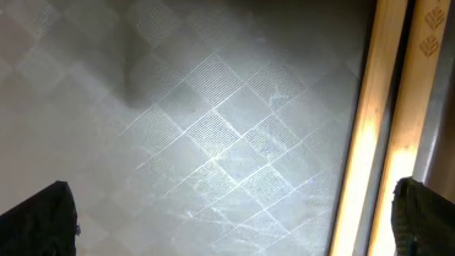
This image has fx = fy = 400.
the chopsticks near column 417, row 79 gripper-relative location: 5.1 cm right, then 2.5 cm up, then 2.3 cm forward
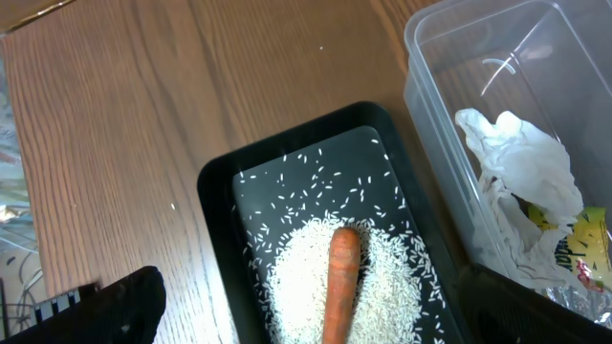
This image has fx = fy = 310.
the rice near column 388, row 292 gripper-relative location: 7.3 cm right, then 14.9 cm down, then 13.3 cm forward
